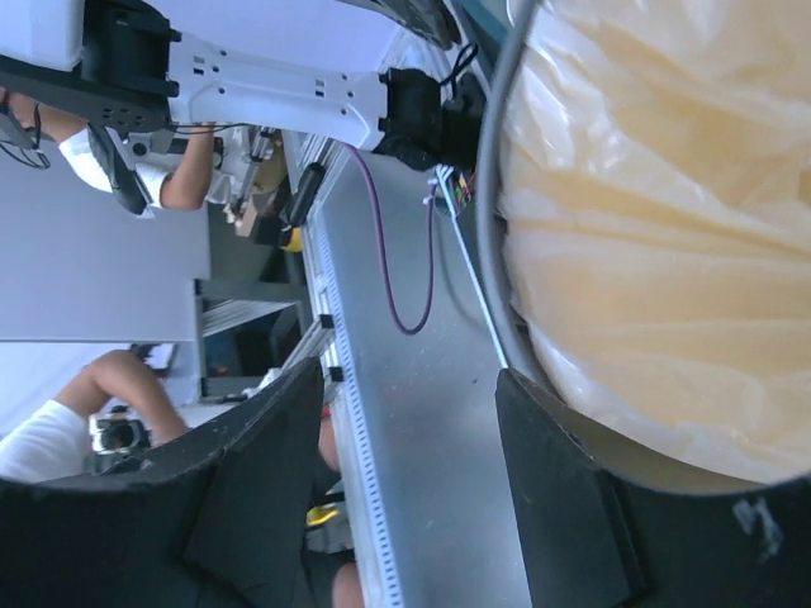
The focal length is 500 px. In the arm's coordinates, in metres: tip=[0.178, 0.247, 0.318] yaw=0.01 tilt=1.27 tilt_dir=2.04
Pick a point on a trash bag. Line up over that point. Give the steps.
Trash bag: pixel (657, 146)
Where the gripper would land: (794, 378)
Gap right in the picture ≈ 0.035 m (as if seen from straight overhead; perspective puts the point's pixel left of the landing spot)
Gap up in the picture ≈ 0.086 m
Picture right, in the arm's axes = (cos(yaw), sin(yaw)) = (cos(0.01), sin(0.01)) = (1.000, 0.010)
Picture up, in the arm's axes = (-sin(yaw), cos(yaw)) = (-0.010, 1.000)
Move = gap right × picture right + gap up × picture up = 0.035 × (1.000, 0.010) + 0.086 × (-0.010, 1.000) = (0.034, 0.086) m
New position = tip + move = (0.178, 0.247) + (0.034, 0.086) = (0.212, 0.333) m
Distance to move = √(0.034² + 0.086²) = 0.092 m
Lined up to begin with (within 0.02 m)? 0.092 ≥ 0.02, so no
